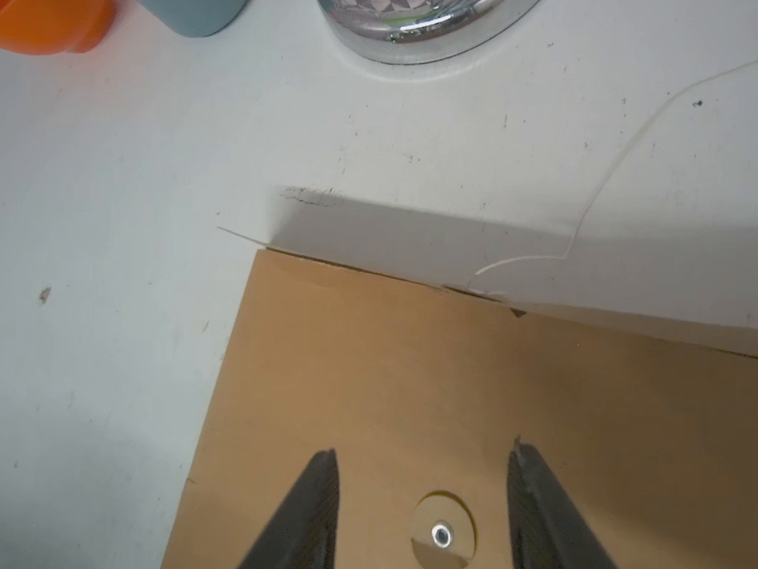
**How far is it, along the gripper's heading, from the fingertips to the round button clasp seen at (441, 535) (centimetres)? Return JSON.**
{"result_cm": 2.2}

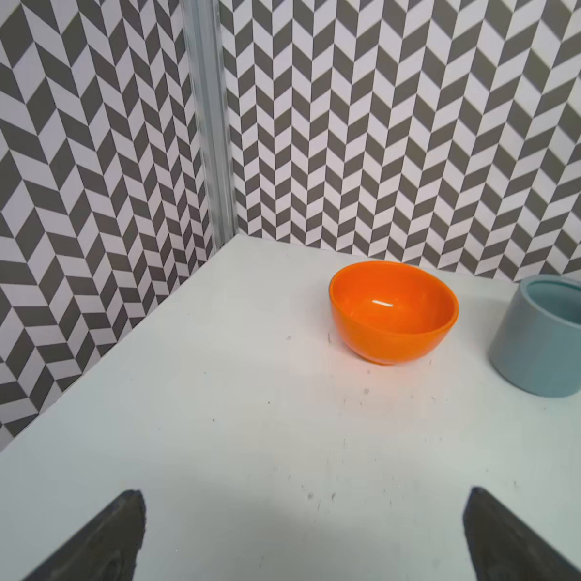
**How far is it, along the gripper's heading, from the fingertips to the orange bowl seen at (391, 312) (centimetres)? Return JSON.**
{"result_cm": 26.8}

